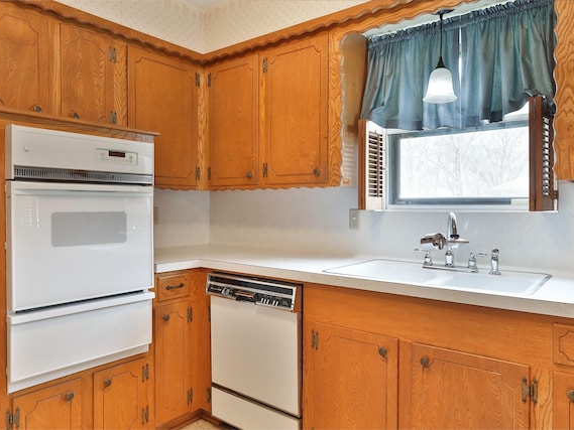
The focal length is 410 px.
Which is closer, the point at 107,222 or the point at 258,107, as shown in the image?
the point at 107,222

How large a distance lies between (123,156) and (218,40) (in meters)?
1.28

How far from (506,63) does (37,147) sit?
2148 mm

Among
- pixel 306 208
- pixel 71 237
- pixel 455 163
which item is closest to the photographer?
pixel 71 237

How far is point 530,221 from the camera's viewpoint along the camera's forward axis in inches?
77.7

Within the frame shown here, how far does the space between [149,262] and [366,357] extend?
3.86ft

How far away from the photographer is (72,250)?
1839mm

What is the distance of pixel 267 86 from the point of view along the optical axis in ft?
8.28

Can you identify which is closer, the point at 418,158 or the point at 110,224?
the point at 110,224

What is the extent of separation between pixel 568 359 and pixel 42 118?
2.23 meters

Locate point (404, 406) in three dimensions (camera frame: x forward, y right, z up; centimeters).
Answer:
(171, 49, -80)

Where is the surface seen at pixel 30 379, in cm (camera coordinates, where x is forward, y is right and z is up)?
(176, -109, -70)

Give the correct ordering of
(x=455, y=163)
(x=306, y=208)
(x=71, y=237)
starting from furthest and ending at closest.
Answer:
(x=306, y=208)
(x=455, y=163)
(x=71, y=237)

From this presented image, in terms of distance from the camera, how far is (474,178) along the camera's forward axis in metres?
2.21

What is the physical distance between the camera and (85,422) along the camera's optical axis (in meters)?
1.96

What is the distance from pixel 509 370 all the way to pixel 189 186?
210 cm

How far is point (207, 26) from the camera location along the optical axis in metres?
2.92

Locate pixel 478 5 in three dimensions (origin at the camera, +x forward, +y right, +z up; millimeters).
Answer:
(1978, 926, 1014)

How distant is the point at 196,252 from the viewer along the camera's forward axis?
8.95ft

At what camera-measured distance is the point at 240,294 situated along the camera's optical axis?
2.22 meters

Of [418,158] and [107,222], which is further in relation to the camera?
[418,158]

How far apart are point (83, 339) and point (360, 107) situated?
1.89 m

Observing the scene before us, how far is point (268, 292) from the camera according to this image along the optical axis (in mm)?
2089
